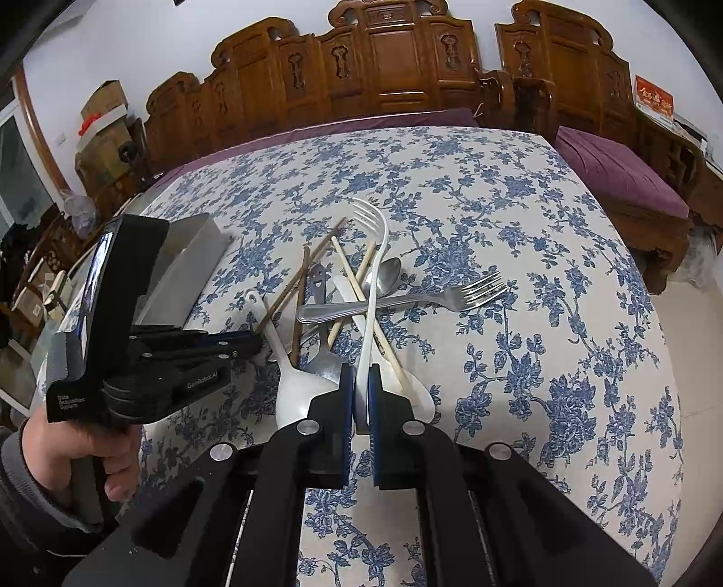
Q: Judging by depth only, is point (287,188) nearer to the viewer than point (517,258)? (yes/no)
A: no
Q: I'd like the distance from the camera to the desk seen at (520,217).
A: roughly 11.1 in
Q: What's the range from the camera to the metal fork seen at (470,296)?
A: roughly 9.0 in
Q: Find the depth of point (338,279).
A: roughly 10.0 in
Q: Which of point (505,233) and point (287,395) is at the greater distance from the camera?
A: point (505,233)
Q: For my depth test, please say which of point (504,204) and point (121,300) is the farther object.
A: point (504,204)
